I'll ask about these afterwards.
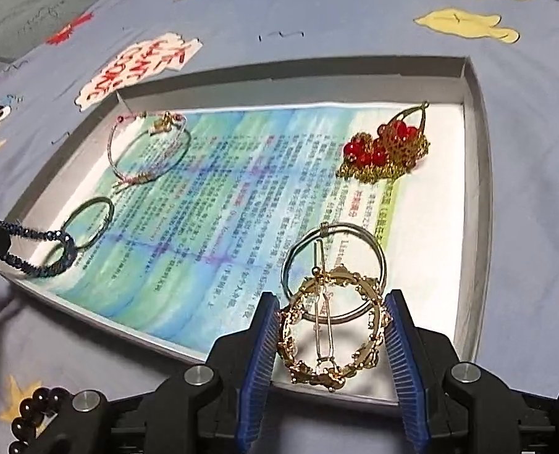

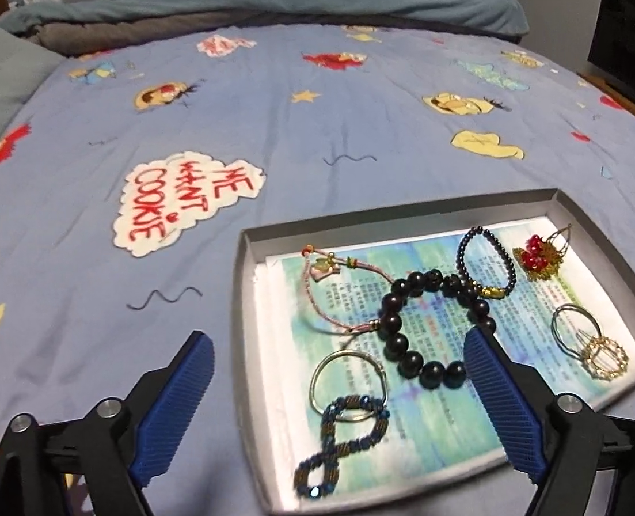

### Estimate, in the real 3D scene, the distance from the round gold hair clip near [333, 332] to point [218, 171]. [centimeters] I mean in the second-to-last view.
13.6

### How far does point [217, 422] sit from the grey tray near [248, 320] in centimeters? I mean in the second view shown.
7.0

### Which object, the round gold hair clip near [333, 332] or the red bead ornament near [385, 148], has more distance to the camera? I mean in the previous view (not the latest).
red bead ornament

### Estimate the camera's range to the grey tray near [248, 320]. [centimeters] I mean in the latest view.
22.6

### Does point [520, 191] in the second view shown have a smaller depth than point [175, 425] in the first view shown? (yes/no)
No.

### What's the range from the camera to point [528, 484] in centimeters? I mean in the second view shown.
14.6

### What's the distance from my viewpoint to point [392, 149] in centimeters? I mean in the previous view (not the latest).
19.6

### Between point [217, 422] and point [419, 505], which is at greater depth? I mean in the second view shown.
point [217, 422]

